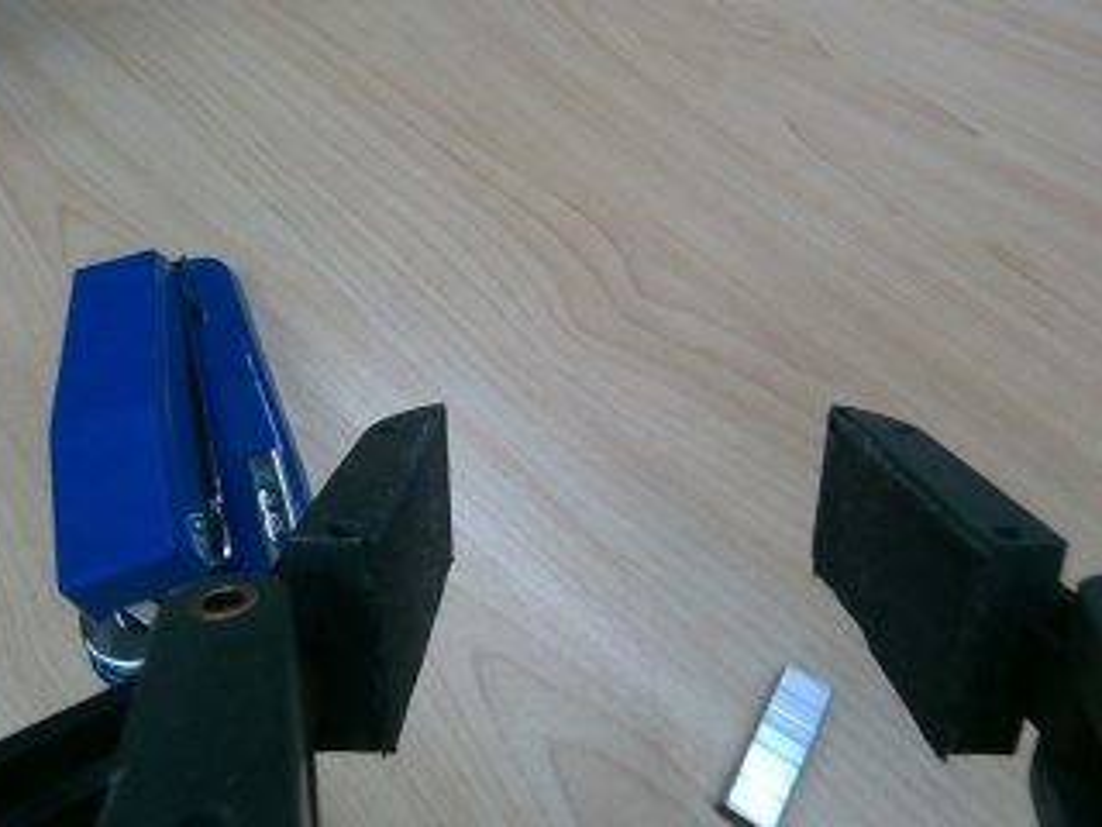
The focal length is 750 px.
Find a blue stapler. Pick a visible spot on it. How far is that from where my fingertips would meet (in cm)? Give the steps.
Where the fingertips would meet: at (629, 456), depth ≈ 11.2 cm
Blue stapler: at (173, 456), depth ≈ 15.7 cm
Ahead = object depth - fingertip depth = 15.7 - 11.2 = 4.5 cm
Right of the fingertips ≈ -9.2 cm
Down from the fingertips ≈ 0.3 cm
Distance = sqrt(ahead^2 + right^2 + down^2) = sqrt(4.5^2 + (-9.2)^2 + 0.3^2) = 10.2 cm
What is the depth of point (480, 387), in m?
0.229
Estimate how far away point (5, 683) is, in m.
0.181
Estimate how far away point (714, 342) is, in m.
0.238
